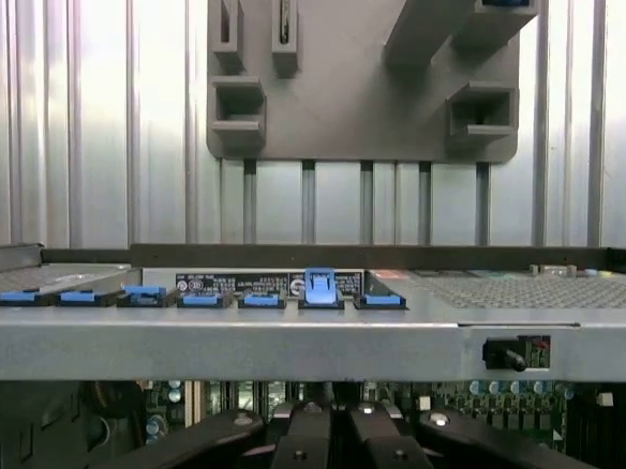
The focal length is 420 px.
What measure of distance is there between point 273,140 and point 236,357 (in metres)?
0.19

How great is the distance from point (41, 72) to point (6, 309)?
0.22m

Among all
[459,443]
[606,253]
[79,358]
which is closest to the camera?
[459,443]

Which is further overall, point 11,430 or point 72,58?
point 72,58

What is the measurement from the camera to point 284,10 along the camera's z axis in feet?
0.85

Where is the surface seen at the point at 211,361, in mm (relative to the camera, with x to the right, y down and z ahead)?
(-29, 36, 118)

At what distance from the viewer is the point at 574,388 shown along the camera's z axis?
26.9 centimetres

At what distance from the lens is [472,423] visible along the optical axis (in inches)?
3.86

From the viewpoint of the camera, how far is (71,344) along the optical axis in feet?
0.39

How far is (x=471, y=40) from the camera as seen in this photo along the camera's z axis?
0.28 metres

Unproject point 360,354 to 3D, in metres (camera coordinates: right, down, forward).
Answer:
(0.014, 0.034, 0.119)

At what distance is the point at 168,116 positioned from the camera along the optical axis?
0.29m

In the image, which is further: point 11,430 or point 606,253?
point 606,253

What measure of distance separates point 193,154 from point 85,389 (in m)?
0.16

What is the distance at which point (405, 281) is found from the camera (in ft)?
0.71

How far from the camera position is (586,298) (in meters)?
0.17

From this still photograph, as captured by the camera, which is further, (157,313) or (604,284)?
(604,284)

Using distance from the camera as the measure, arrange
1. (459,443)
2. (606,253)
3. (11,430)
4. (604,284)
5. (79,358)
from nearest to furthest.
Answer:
(459,443) → (79,358) → (11,430) → (604,284) → (606,253)

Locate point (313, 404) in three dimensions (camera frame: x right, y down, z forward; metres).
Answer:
(0.000, 0.046, 0.114)

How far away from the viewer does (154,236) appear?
0.940 ft

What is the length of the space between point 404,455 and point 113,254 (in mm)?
248

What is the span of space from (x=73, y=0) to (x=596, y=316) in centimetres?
34.5

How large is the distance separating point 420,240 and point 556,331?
6.75 inches
